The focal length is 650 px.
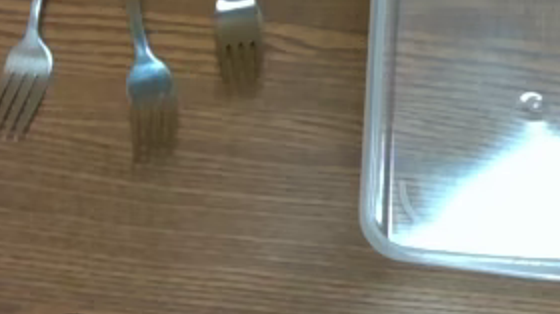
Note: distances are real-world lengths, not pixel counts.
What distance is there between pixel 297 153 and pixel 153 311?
0.339 ft

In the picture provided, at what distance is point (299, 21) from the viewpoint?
366mm

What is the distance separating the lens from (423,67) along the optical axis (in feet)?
1.151

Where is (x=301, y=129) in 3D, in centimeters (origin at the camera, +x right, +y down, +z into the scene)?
(1.2, -1.5, 35.1)

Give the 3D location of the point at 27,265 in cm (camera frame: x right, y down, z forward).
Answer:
(-12.0, 5.2, 35.1)

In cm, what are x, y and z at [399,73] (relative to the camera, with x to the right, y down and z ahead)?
(6.6, -4.6, 35.2)

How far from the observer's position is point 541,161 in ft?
1.084

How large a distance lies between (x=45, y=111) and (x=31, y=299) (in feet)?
0.312

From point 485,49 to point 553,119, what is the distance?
5.5 centimetres

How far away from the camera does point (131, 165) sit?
0.357 m

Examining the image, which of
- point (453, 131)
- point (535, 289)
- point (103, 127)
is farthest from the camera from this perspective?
point (103, 127)

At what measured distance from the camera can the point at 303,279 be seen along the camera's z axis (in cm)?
33.2

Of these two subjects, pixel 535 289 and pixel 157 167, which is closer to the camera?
pixel 535 289

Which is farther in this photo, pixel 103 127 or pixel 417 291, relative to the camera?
pixel 103 127

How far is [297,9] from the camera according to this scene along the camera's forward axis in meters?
0.368

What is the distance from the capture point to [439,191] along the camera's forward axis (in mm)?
334

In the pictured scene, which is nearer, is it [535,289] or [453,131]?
[535,289]

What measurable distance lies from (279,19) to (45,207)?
0.153m

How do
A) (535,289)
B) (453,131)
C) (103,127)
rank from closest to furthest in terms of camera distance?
(535,289)
(453,131)
(103,127)

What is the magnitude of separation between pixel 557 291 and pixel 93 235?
0.235 m

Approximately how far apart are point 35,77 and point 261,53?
0.119 m

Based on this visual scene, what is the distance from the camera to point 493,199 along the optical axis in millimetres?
329

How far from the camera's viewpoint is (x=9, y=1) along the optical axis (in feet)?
1.273
